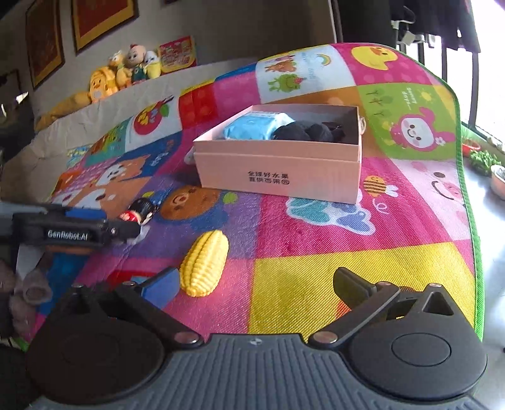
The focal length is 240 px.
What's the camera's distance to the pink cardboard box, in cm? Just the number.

25.8

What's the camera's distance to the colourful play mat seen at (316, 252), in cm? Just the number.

19.9

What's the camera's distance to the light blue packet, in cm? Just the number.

29.0

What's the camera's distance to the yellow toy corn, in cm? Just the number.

16.9

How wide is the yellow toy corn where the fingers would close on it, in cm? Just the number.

3.2

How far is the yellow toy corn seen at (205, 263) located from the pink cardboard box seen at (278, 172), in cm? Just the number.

13.6

